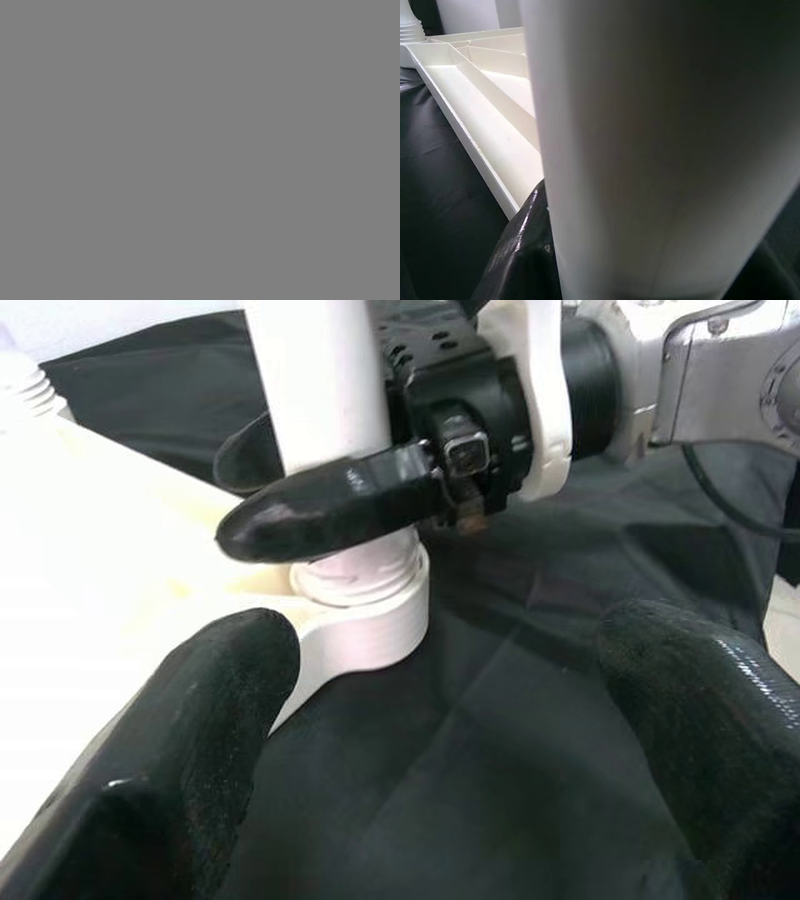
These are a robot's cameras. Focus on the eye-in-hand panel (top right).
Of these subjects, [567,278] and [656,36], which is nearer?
[656,36]

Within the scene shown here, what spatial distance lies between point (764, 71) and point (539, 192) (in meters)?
0.062

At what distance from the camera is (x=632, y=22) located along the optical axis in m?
0.042

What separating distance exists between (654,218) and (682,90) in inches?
1.14

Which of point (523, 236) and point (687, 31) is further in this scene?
point (523, 236)

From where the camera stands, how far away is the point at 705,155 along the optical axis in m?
0.049

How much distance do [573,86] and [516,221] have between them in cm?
3.9

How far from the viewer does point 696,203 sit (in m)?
0.055

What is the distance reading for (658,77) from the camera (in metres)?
0.044

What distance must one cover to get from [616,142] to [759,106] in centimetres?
2.7

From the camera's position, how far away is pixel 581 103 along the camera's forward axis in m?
0.052

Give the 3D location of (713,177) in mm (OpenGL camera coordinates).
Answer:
(23, -6, -52)

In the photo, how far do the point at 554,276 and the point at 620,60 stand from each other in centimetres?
5.2

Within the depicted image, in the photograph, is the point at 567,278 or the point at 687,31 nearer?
the point at 687,31

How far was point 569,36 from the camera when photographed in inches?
1.90

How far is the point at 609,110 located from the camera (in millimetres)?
49

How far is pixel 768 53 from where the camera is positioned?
1.67 inches

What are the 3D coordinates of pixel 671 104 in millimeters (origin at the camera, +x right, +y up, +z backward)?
(13, 8, -46)

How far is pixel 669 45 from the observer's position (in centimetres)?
4.2

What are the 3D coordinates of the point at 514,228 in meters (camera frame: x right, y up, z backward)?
(-0.021, -0.021, -0.064)
